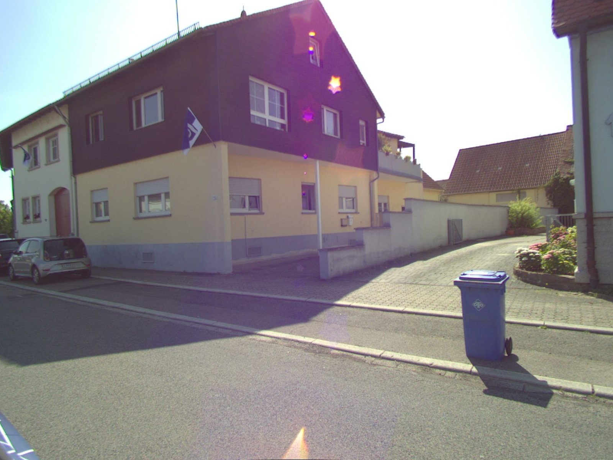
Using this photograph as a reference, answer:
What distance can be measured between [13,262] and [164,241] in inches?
205

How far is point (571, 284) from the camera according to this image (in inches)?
282

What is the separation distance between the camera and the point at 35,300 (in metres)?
9.49

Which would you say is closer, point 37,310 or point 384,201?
point 37,310

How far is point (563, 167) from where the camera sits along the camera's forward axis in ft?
122

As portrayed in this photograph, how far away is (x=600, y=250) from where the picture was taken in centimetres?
682

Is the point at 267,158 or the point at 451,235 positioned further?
the point at 451,235

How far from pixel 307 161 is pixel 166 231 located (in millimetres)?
6350

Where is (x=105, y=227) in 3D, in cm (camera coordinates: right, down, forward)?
(-843, -11, 1588)

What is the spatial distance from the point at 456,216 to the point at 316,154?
8.06m

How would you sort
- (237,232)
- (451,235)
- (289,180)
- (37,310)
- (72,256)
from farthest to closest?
(451,235)
(289,180)
(237,232)
(72,256)
(37,310)

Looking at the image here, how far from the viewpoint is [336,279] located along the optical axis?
1006cm

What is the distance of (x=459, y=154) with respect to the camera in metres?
47.2

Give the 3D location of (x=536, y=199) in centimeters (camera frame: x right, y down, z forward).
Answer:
(2263, -296, 3816)

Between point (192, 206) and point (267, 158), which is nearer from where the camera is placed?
point (192, 206)

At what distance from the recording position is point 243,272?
498 inches

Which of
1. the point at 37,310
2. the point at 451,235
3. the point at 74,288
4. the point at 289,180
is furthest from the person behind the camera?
the point at 451,235

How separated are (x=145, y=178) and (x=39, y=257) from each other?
4.33 m

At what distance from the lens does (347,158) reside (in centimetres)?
1795

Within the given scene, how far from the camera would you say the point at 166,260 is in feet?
44.4

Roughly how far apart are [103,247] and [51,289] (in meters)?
4.93

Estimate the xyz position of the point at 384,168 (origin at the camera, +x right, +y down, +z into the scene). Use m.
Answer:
(4.43, -3.36, 21.70)

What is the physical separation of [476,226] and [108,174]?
751 inches
